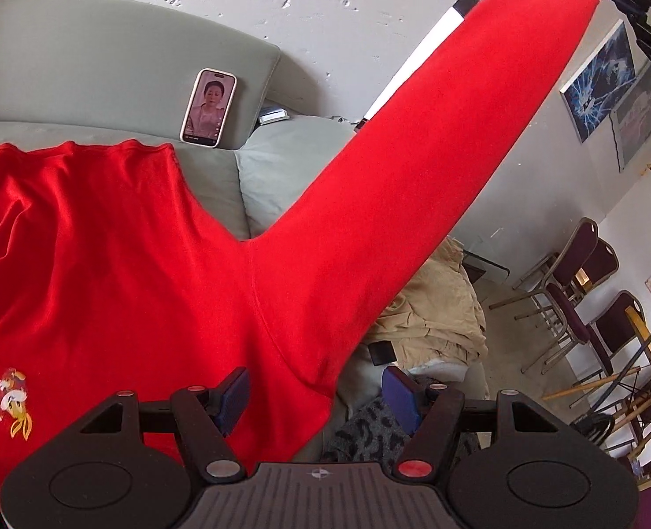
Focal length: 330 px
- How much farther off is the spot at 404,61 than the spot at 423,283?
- by 40.9 cm
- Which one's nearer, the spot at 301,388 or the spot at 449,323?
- The spot at 301,388 sits closer.
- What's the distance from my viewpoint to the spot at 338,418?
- Around 32.6 cm.
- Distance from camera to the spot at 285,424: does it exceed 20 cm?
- yes
